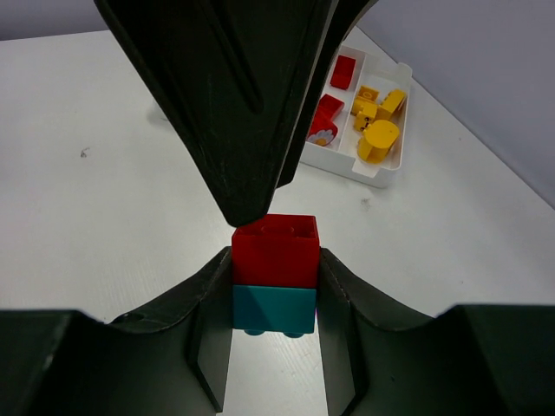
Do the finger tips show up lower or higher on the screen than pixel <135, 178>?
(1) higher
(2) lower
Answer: (2)
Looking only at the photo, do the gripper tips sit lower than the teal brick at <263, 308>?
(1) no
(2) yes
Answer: (1)
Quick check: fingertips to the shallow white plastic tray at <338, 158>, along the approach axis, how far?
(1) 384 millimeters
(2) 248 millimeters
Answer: (2)
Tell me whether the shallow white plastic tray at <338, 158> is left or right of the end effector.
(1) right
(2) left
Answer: (1)
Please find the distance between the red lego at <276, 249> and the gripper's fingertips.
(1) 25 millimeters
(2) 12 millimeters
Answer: (1)
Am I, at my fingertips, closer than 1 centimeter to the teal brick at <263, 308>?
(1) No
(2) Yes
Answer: (1)
